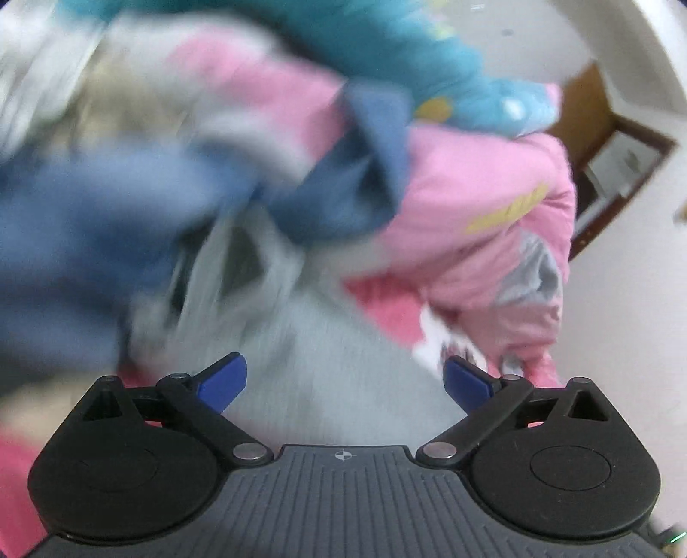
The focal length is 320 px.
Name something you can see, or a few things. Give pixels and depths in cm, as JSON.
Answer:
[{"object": "blue garment", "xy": [98, 240], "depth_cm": 12.2}, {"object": "grey garment", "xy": [343, 356], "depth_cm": 31.7}]

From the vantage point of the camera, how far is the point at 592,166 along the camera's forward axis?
2099 mm

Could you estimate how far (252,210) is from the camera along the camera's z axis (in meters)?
0.28

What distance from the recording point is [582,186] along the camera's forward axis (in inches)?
86.10

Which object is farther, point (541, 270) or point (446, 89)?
point (541, 270)

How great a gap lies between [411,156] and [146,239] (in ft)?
0.86

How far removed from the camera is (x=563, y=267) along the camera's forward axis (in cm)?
66.2

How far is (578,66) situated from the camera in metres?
1.58

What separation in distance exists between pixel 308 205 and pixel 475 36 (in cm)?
247.9

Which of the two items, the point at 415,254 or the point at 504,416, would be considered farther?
the point at 415,254

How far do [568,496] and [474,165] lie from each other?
0.37 metres

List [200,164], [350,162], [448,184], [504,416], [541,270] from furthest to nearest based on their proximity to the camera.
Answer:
[541,270]
[448,184]
[350,162]
[200,164]
[504,416]

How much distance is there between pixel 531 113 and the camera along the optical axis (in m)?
0.53

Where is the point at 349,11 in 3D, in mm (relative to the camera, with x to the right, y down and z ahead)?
(5, -331, 287)

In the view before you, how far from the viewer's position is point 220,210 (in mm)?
238

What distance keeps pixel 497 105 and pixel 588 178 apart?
2.62 m

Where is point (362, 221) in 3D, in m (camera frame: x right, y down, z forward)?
(0.015, -0.052, 0.278)

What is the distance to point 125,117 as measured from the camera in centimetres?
25.6
